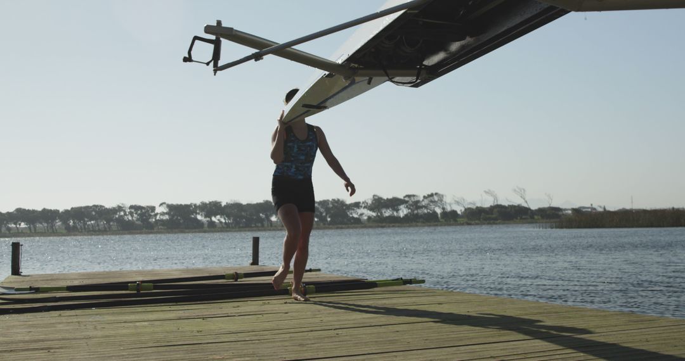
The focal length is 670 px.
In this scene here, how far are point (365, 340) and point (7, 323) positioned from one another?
114 inches

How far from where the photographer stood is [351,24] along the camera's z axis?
3.47 metres

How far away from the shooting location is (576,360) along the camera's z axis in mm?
3408

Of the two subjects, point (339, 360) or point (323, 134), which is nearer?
point (339, 360)

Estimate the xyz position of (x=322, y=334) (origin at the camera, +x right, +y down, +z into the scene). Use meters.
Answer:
(-0.13, 0.99, 4.30)

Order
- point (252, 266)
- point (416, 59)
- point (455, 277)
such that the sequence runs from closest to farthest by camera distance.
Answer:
1. point (416, 59)
2. point (252, 266)
3. point (455, 277)

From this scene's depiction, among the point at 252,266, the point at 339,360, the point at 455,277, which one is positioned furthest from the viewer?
the point at 455,277

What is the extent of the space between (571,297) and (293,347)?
11764mm

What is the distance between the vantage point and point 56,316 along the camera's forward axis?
17.9 ft

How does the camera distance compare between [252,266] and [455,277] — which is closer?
[252,266]

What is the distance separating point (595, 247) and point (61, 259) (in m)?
37.5

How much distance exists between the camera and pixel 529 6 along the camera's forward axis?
3.93 metres

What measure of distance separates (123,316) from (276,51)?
8.70 ft

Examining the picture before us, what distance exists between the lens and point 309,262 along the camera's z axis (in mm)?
32344

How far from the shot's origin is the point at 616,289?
15.9 metres

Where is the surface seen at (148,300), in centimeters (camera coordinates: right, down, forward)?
(-178, 110, 614)

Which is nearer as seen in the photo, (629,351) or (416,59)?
(629,351)

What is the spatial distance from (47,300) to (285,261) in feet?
7.27

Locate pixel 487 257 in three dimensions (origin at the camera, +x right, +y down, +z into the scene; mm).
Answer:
(6822, 3627, 31578)

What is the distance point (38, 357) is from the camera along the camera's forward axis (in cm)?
369

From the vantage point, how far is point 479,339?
404 centimetres

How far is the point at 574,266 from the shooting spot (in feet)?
77.5

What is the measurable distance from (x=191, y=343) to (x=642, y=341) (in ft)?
8.70
